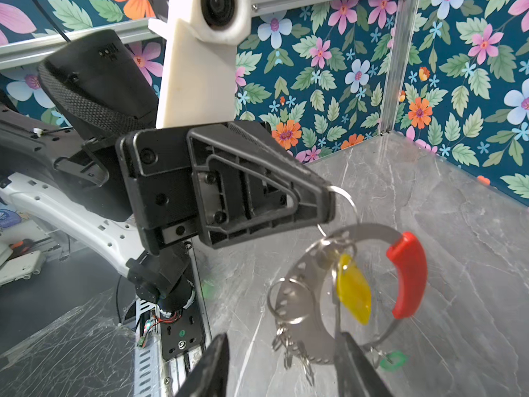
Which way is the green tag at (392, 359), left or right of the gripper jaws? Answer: Right, I think.
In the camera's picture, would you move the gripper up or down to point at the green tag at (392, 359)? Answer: Move down in the image.
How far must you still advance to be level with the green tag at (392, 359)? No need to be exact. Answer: It's 17 cm.
